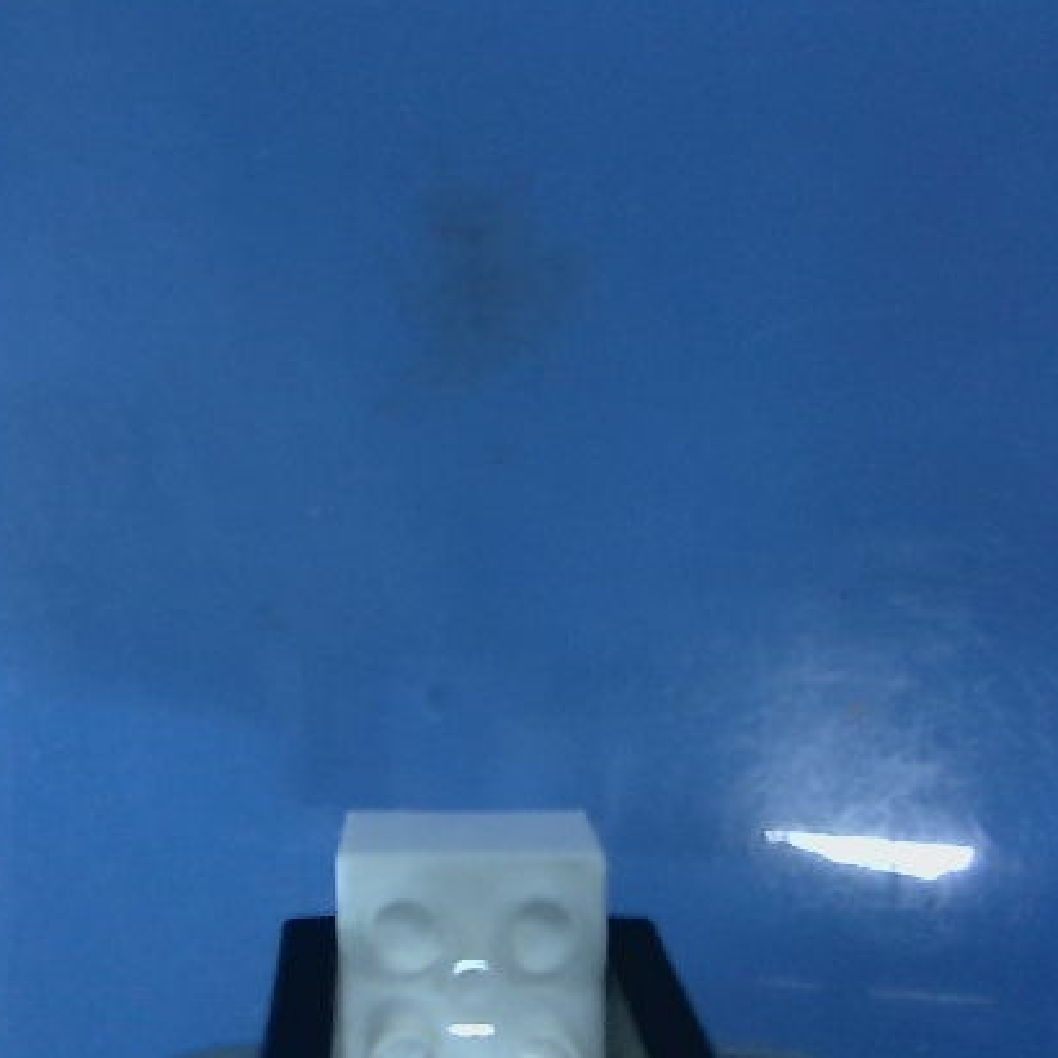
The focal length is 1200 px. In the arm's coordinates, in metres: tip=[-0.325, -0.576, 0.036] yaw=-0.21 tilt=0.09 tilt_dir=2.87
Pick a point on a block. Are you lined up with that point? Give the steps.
Block: pixel (473, 914)
Going straight down, the gripper lands at: (483, 859)
Error right in the picture ≈ -0.001 m
Error up in the picture ≈ 0.018 m (measured in the arm's xy plane; from this camera angle, the point appears below the landing spot)
Picture right, in the arm's axes = (cos(yaw), sin(yaw)) = (cos(-0.21), sin(-0.21)) = (0.978, -0.208)
Picture up, in the arm's axes = (-sin(yaw), cos(yaw)) = (0.208, 0.978)
Move = error right × picture right + error up × picture up = -0.001 × (0.978, -0.208) + 0.018 × (0.208, 0.978) = (0.003, 0.018) m
New position = tip + move = (-0.325, -0.576) + (0.003, 0.018) = (-0.322, -0.558) m
Length of the move = √(0.003² + 0.018²) = 0.018 m
Lined up (within 0.02 m)? 0.018 < 0.02, so yes
